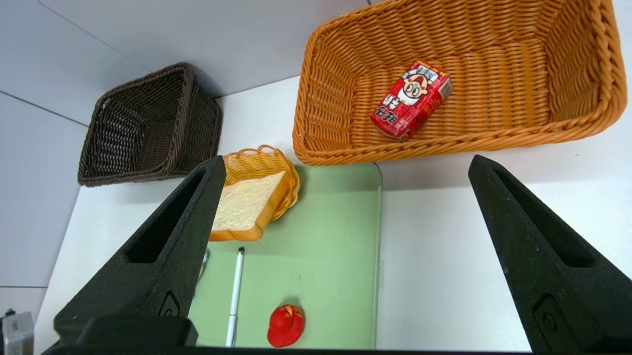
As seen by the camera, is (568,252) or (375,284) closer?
(568,252)

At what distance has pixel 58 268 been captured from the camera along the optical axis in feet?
2.428

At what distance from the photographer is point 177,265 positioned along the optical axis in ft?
0.261

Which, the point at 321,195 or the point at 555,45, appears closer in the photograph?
the point at 555,45

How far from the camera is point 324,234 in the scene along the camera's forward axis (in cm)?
41.2

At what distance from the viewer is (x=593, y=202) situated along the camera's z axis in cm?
28.6

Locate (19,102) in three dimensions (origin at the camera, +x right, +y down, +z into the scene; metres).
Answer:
(-0.678, -0.175, 0.719)

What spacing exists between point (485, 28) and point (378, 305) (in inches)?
12.99

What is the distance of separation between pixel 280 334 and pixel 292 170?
0.636 ft

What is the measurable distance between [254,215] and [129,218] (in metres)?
0.421

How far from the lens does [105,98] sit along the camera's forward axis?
63.9 cm

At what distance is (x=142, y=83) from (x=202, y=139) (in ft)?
0.552

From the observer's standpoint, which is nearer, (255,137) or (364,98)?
(364,98)

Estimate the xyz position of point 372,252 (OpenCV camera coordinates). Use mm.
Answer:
(62, 85, 373)

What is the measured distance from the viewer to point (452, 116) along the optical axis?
367 millimetres

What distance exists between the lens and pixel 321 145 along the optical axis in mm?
381

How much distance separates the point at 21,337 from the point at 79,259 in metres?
0.410

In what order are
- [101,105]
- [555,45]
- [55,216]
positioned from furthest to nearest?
[55,216] → [101,105] → [555,45]

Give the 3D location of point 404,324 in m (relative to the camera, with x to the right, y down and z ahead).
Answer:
(0.089, 0.152, 0.333)

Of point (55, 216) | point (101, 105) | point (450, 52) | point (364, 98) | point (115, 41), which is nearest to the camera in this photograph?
point (450, 52)

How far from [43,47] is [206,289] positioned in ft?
1.592

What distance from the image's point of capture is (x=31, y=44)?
525mm

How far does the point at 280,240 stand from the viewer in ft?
1.454
